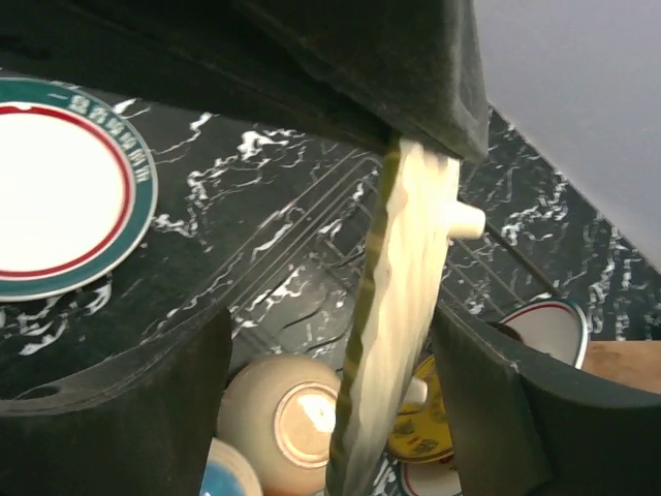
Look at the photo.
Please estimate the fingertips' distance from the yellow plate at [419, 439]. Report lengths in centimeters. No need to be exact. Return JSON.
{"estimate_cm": 26}
